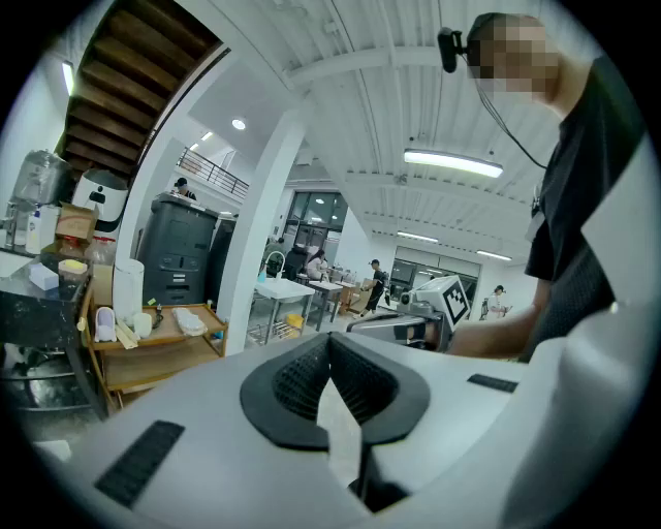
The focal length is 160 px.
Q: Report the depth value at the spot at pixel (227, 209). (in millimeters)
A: 5630 mm
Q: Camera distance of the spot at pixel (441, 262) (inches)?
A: 202 in
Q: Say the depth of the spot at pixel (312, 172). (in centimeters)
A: 579 cm
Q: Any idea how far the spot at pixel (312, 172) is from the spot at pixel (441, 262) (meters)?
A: 6.20 m
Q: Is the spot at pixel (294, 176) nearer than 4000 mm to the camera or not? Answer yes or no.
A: no
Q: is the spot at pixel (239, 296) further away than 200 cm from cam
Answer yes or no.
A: no
